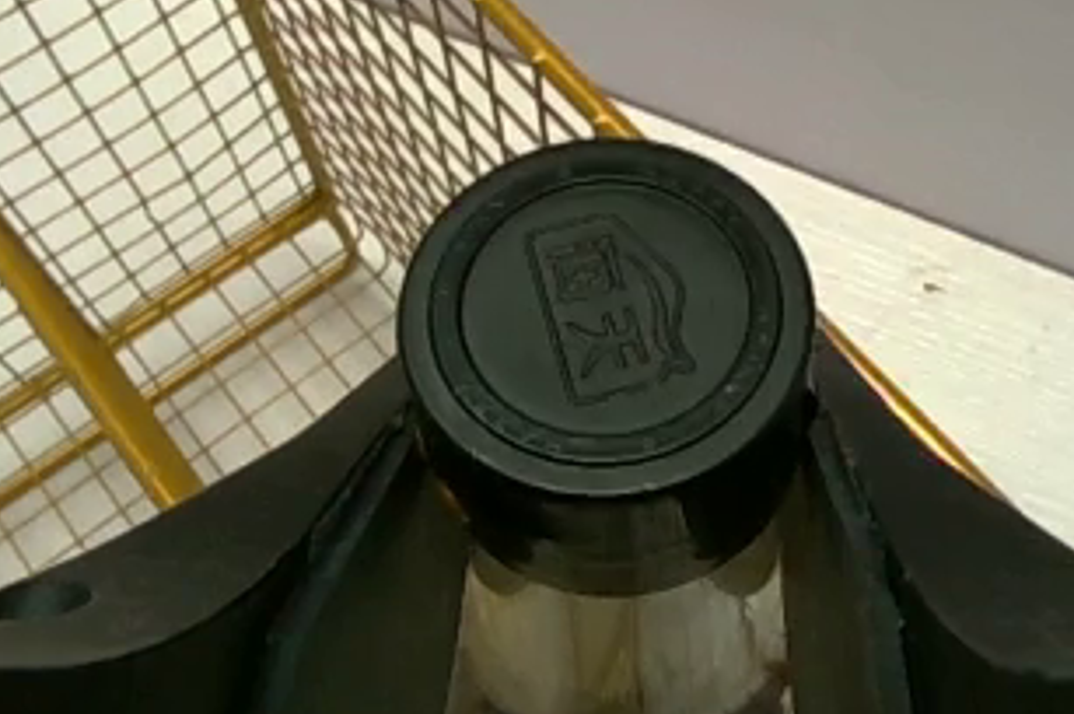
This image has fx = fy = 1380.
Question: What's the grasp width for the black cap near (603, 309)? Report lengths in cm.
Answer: Best guess: 3.0 centimetres.

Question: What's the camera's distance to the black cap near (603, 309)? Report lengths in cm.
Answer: The black cap near (603, 309) sits about 10.5 centimetres away.

